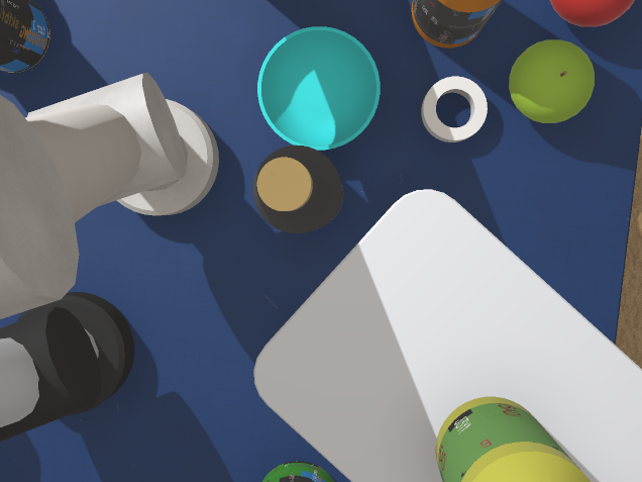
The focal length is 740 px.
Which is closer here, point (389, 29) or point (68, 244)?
point (68, 244)

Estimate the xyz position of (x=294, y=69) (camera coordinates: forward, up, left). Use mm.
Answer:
(633, 146, 23)

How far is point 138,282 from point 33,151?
1.299 ft

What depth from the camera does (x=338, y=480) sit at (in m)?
0.651

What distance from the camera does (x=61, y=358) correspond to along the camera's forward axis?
0.520 m

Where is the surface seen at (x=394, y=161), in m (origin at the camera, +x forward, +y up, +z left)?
(0.638, 0.068, -0.063)

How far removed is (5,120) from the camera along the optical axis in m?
0.251

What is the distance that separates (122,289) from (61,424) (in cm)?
13.3

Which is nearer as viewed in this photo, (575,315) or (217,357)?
(575,315)

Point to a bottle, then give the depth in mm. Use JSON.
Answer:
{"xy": [295, 189], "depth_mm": 412}

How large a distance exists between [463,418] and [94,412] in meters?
0.379

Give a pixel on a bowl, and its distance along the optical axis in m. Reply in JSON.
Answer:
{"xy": [318, 88], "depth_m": 0.635}

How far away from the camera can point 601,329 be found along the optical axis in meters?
0.636

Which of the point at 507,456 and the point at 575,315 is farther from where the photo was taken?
the point at 575,315

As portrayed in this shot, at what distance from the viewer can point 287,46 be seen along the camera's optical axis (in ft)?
2.020

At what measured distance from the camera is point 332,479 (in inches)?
25.31

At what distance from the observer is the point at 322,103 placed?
25.00 inches

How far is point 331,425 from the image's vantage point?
17.17 inches

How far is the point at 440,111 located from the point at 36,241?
45.0 centimetres
